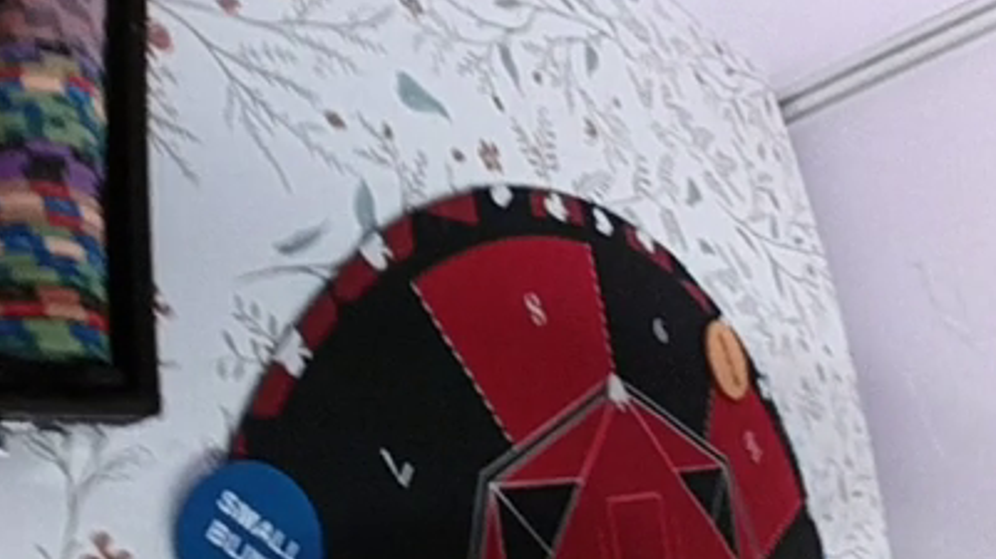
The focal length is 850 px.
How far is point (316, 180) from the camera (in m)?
0.30
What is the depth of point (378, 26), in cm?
36.0
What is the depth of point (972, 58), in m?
0.69
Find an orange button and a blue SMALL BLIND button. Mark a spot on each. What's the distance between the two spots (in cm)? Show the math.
Orange button: pixel (728, 359), depth ≈ 49.5 cm
Blue SMALL BLIND button: pixel (247, 542), depth ≈ 23.3 cm
Offset across the image ≈ 24.1 cm
Depth offset = 49.5 − 23.3 = 26.2 cm
Distance = √(offset across the image² + depth offset²) = √(24.1² + 26.2²) = 35.6 cm
